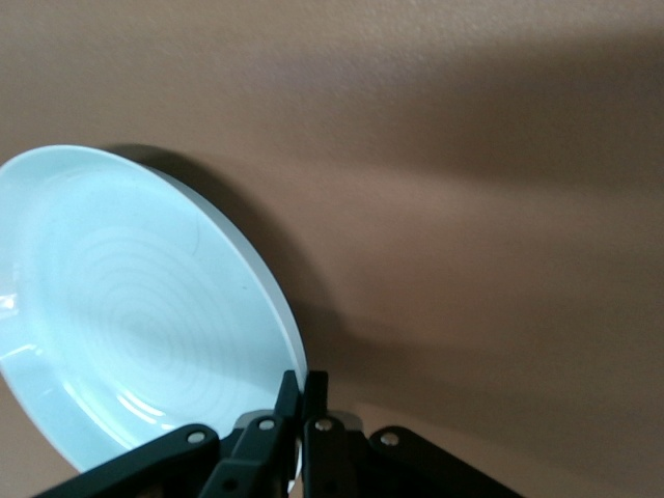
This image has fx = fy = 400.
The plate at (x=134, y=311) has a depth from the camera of 19 centimetres.
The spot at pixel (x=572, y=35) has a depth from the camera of 9 centimetres.
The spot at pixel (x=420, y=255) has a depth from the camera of 13 centimetres.
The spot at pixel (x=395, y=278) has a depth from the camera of 14 centimetres.
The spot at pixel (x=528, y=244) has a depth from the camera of 12 centimetres.
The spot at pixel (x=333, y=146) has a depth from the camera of 13 centimetres.
